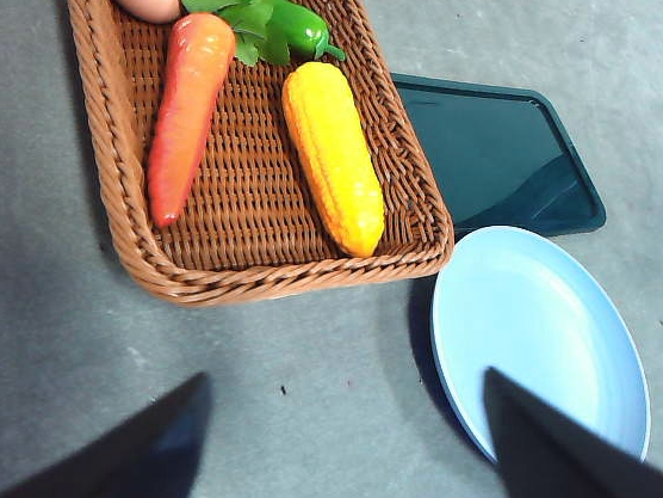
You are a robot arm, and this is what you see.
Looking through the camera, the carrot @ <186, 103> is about 31.5cm away.
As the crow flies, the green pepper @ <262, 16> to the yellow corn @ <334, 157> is 11.9cm.
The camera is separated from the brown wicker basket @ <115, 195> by 24.6cm.
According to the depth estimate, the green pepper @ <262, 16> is 37.2cm from the camera.
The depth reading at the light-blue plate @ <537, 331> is 42.2cm.
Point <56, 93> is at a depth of 32.9cm.
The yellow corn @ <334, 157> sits 33.3cm from the camera.
